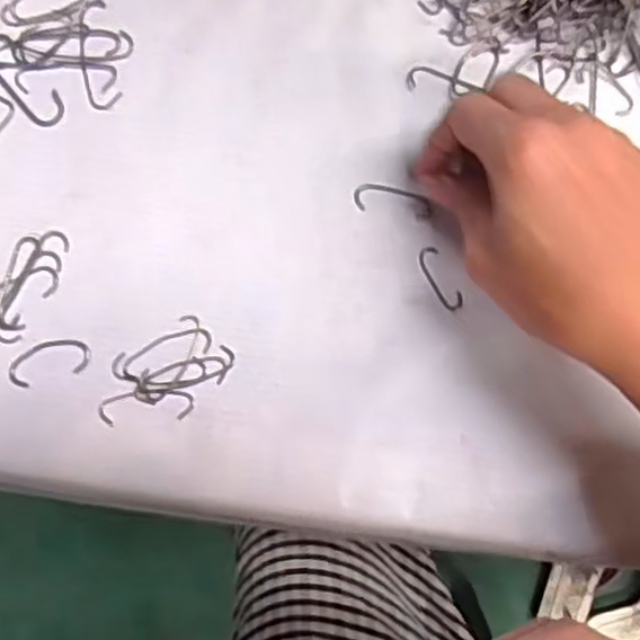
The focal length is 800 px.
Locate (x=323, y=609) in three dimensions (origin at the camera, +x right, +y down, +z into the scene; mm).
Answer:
(2, 162, 446)

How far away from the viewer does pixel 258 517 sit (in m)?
0.334

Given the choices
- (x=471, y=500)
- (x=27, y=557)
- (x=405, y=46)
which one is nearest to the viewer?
(x=471, y=500)

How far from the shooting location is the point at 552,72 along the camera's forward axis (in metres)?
0.354

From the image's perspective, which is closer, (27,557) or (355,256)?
(355,256)

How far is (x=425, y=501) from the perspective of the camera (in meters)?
0.328

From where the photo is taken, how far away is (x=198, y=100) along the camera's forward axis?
370 mm

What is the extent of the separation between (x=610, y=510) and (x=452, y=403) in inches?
2.94

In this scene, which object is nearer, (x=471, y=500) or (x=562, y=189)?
(x=562, y=189)

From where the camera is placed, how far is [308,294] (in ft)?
1.135

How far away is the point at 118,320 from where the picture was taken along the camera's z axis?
1.148 feet

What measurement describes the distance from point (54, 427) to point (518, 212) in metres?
0.214

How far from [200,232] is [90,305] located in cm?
5.8

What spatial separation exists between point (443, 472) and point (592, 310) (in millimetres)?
106

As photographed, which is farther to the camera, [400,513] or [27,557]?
[27,557]

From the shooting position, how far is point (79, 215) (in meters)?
0.361

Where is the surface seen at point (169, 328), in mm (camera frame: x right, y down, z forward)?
(-65, 4, 347)

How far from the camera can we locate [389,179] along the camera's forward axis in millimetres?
351

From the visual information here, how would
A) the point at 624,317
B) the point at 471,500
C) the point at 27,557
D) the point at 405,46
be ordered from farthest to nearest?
the point at 27,557 > the point at 405,46 > the point at 471,500 > the point at 624,317

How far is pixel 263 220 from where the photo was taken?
0.354m

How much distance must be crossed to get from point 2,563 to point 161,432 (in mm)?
949

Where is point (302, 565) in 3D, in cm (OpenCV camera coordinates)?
(-1.0, 14.2, 46.2)

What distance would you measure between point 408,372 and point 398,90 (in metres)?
0.128
